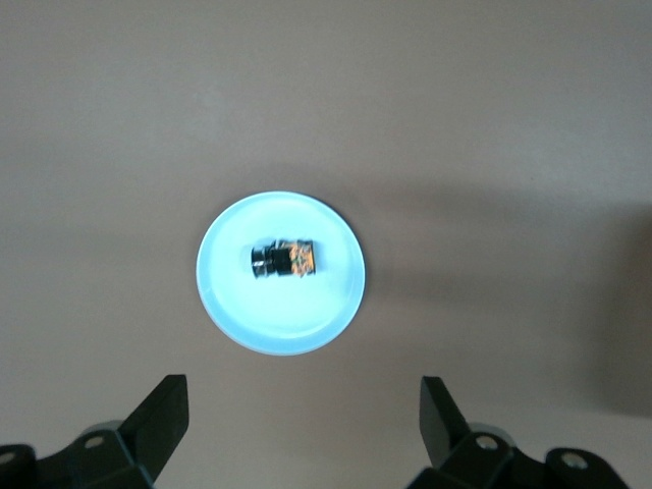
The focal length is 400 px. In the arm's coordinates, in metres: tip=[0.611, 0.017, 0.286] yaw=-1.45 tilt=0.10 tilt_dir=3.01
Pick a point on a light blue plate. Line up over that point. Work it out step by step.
Light blue plate: pixel (290, 315)
Going straight down, the gripper lands at: (326, 258)
Error right in the image ≈ -0.044 m
Error up in the image ≈ -0.068 m
Image right, in the arm's axes = (cos(yaw), sin(yaw)) = (cos(-1.45), sin(-1.45)) = (0.121, -0.993)
Image up, in the arm's axes = (-sin(yaw), cos(yaw)) = (0.993, 0.121)
Move = error right × image right + error up × image up = -0.044 × (0.121, -0.993) + (-0.068) × (0.993, 0.121) = (-0.073, 0.035) m
Target = tip + move = (0.611, 0.017) + (-0.073, 0.035) = (0.538, 0.052) m
Length of the move = √((-0.073)² + 0.035²) = 0.081 m
Lined up already (within 0.02 m)? 0.081 ≥ 0.02, so no
